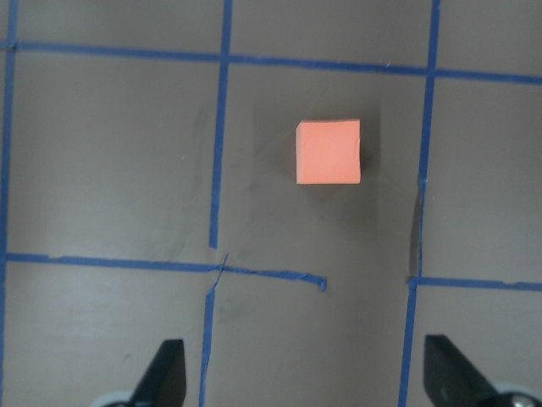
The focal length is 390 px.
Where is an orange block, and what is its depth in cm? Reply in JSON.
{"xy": [328, 146], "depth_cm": 39.4}
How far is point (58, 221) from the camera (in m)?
0.46
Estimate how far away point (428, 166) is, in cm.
45.7
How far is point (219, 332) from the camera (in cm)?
46.6
